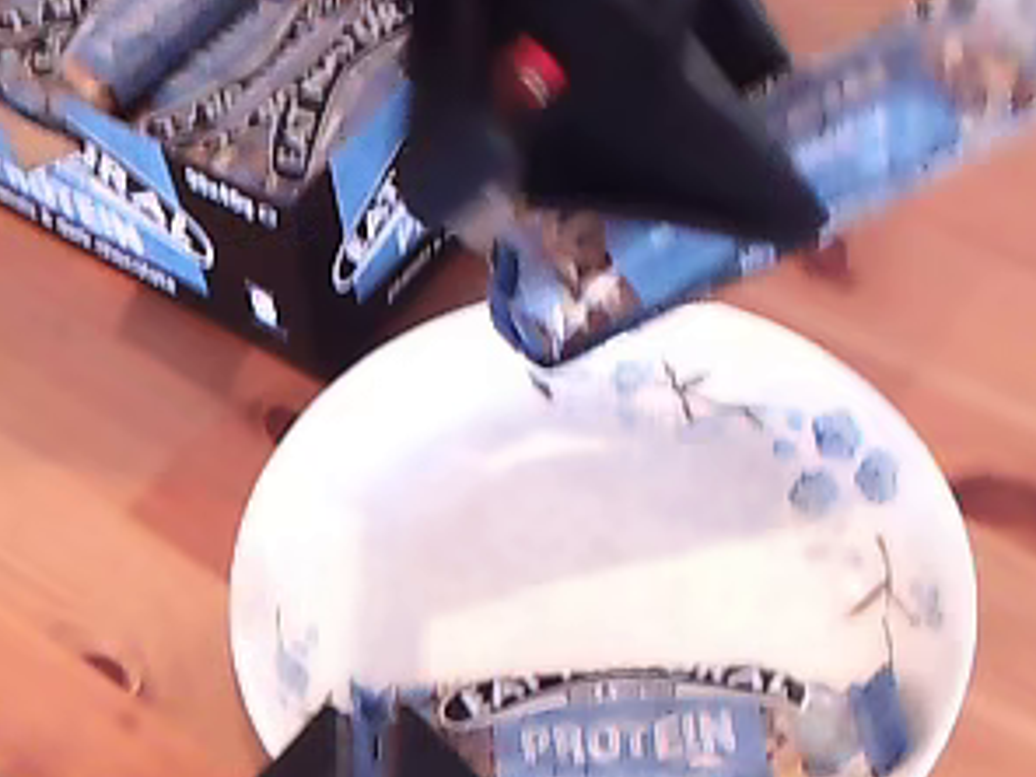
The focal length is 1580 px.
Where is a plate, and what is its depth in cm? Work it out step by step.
Pixel: (694, 495)
Endpoints: (294, 430), (946, 738)
Size in the image = √((946 − 294)² + (738 − 430)²) = 721 px
True size ≈ 19.2 cm
Distance = focal length × true size / size in the image = 1580 × 19.2 / 721 = 42.1 cm
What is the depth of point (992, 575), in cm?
44.6
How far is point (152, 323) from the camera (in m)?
0.544
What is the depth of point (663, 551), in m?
0.456
